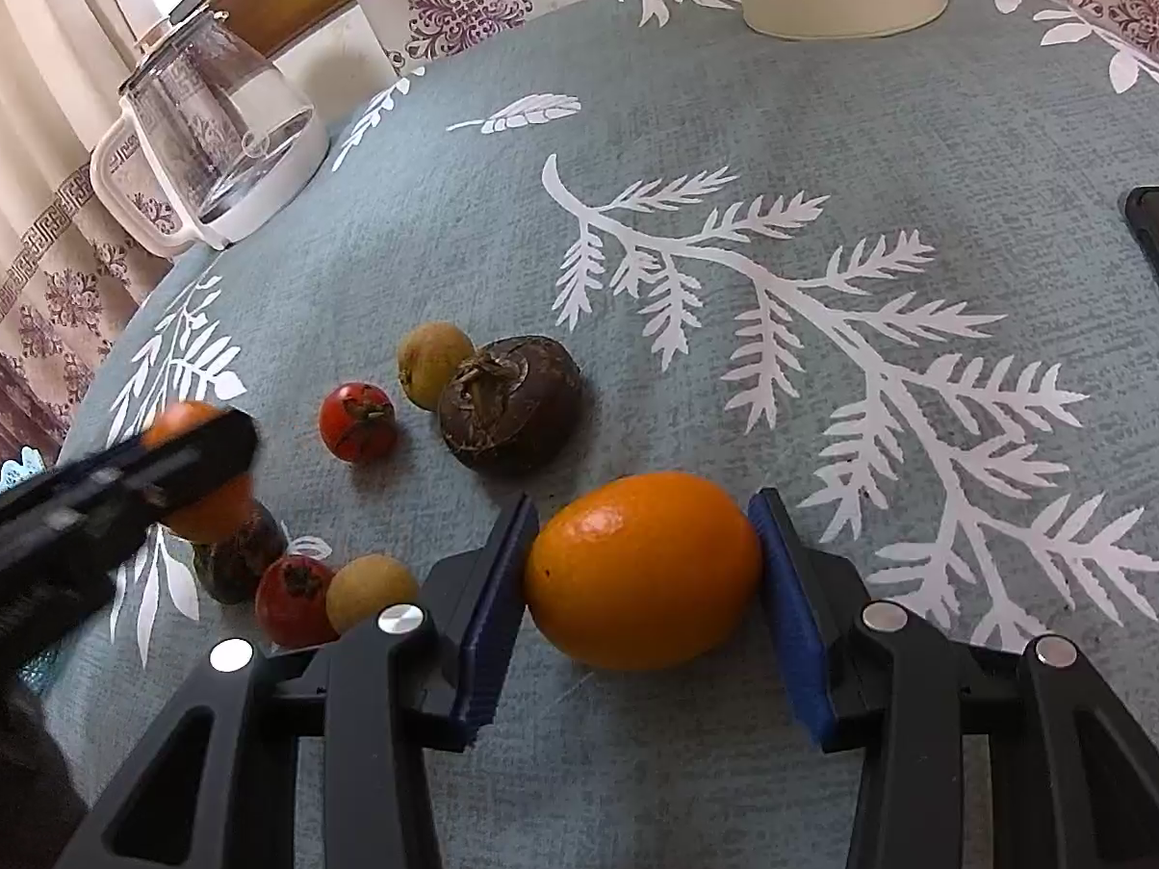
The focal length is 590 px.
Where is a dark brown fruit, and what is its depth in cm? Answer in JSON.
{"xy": [511, 402], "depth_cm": 14.7}
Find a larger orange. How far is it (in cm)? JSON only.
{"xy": [639, 576], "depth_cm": 9.2}
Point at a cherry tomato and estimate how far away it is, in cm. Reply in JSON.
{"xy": [356, 420], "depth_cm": 17.0}
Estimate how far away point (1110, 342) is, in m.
0.116
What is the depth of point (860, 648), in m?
0.071
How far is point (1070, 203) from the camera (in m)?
0.147
